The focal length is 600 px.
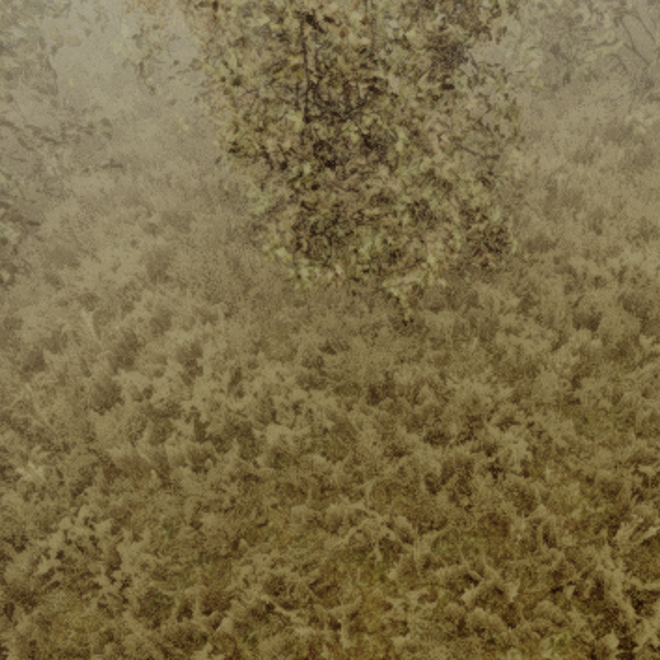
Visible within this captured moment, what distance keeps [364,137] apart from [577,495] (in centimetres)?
348

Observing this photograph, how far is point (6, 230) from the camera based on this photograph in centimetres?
716

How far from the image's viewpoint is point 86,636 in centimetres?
497

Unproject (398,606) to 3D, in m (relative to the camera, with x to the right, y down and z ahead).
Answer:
(0.54, 2.21, 4.44)

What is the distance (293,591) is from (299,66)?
3927 millimetres

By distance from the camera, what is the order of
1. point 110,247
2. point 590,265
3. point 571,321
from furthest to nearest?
point 110,247 > point 590,265 > point 571,321

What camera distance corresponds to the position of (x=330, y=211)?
5.26 metres

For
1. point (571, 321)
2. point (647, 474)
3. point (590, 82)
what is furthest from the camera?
point (590, 82)

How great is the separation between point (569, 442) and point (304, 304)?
343 centimetres

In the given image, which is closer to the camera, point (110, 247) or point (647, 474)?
point (647, 474)

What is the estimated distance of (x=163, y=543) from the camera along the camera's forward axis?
5432 millimetres

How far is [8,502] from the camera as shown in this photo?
17.1 feet

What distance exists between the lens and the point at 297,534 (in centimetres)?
527

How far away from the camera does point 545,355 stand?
5747mm

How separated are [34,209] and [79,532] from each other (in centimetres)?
506

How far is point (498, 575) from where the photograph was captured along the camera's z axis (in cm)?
439

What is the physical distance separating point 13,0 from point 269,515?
266 inches

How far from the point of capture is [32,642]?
501 cm

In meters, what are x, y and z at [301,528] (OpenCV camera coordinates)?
(-0.25, 1.80, 5.22)

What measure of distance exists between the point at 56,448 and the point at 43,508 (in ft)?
2.13

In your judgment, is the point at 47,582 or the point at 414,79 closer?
the point at 414,79

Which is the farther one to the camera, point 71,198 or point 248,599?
point 71,198

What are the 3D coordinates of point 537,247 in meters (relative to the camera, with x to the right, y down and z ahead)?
(2.56, -0.98, 7.27)
